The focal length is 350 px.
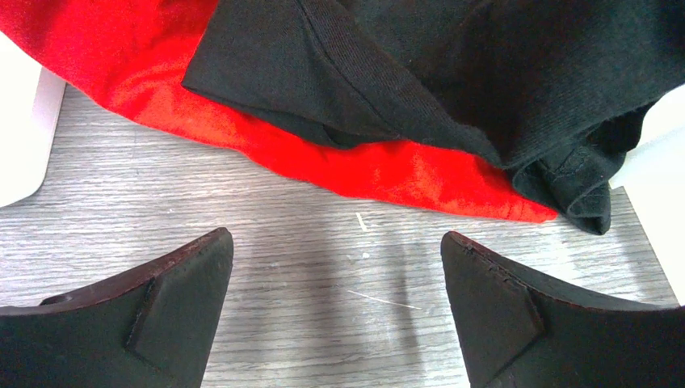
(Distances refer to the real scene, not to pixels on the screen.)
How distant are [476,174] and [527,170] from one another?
24 millimetres

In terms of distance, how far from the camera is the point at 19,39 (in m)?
0.118

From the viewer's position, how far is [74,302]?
0.071 meters

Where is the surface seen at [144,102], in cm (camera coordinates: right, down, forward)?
(-9.3, -4.4, 16.3)

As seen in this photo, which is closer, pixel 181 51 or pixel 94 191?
pixel 181 51

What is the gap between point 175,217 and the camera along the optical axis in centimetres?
18.3

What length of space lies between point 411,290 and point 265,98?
0.369 feet

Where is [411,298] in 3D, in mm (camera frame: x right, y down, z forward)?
(34, 50, 171)

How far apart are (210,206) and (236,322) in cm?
6.2

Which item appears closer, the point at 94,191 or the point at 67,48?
the point at 67,48

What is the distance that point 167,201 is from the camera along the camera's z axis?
7.33 inches

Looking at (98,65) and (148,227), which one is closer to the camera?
(98,65)

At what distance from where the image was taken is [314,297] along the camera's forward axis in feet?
0.560

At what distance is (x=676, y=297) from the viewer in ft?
0.566

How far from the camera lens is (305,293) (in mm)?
171

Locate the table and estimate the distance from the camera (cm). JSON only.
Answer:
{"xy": [376, 250], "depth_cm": 17.9}

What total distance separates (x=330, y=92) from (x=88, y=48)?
4.14 inches

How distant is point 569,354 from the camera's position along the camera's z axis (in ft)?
0.217
